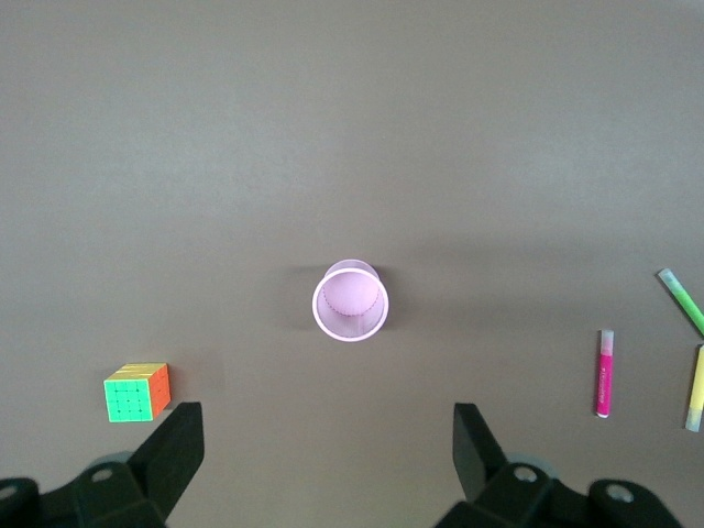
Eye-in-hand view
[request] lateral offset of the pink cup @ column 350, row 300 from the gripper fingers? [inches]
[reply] right by 0.1
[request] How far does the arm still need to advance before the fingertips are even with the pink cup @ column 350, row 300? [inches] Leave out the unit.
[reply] 16.9
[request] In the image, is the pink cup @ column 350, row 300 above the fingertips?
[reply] yes
